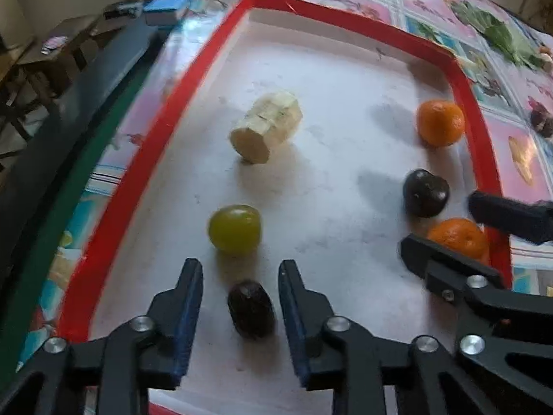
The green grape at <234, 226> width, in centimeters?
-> 2.3 cm
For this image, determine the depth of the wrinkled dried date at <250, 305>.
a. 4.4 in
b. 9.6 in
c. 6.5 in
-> a
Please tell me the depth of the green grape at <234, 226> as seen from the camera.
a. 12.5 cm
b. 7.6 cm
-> a
